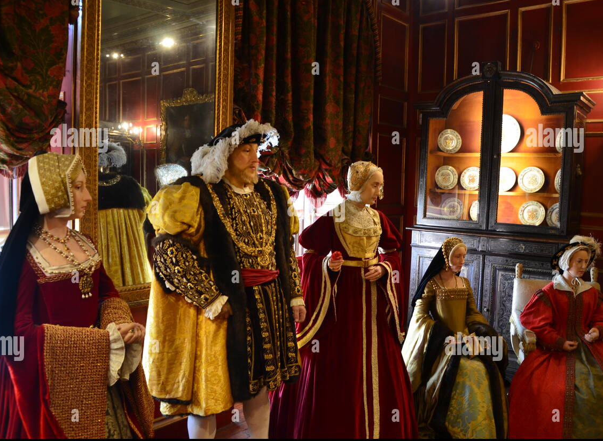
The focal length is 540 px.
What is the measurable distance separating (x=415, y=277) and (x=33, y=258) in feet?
12.1

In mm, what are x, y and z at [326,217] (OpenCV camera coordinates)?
(135, -16, 2967)

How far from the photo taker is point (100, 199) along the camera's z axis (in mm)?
2626

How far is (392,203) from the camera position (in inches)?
207

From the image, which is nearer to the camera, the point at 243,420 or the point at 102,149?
the point at 102,149

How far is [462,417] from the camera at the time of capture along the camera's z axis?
280 centimetres

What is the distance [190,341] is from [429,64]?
410 centimetres

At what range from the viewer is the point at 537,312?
3.03 metres

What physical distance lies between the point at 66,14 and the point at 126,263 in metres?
1.20

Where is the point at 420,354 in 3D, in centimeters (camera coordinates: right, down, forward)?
(67, 76, 304)

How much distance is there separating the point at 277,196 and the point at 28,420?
1.32 meters

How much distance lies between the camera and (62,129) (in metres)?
2.50

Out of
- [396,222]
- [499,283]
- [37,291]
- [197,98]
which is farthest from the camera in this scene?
[396,222]

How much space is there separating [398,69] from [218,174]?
3.48m

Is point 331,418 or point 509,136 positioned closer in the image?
point 331,418

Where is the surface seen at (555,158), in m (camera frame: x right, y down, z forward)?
(2.05, -0.50, 4.34)

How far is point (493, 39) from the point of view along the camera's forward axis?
498cm

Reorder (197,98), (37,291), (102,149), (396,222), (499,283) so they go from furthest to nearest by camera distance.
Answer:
(396,222), (499,283), (197,98), (102,149), (37,291)

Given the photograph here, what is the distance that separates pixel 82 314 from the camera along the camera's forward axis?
5.96ft

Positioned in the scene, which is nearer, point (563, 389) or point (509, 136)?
point (563, 389)

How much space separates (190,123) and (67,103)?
747 millimetres

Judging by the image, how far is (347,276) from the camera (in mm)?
2891
